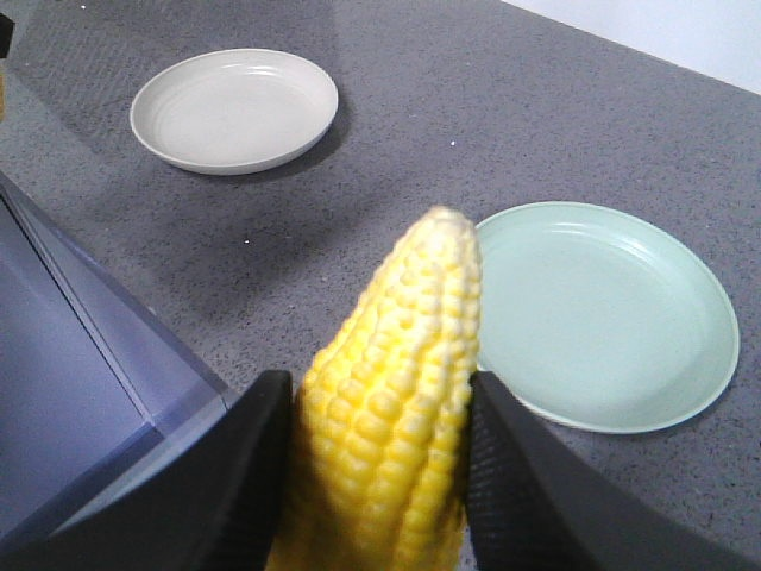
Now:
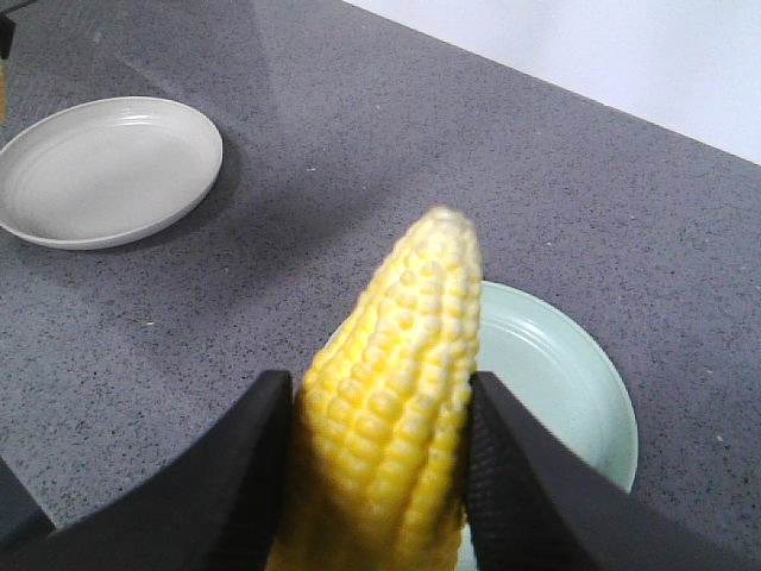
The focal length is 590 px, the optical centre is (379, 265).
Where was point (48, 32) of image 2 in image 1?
out of view
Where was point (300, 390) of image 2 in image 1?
on the gripper
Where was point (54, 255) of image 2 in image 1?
[198, 181]
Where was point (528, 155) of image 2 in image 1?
[612, 105]
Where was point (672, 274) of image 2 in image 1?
[753, 205]
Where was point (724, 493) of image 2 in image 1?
out of view
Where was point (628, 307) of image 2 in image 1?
[716, 231]
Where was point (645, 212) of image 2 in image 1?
[724, 154]
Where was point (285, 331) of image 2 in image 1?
hidden
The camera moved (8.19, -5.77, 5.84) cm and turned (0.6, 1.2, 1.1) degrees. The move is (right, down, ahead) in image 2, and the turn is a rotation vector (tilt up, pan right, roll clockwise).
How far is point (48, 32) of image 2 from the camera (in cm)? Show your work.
In image 1: out of view, so can't triangulate
Depth by eye: about 73.6 cm
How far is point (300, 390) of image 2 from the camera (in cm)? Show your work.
In image 1: it moves with the camera, so can't triangulate
Depth by eye: about 11.2 cm
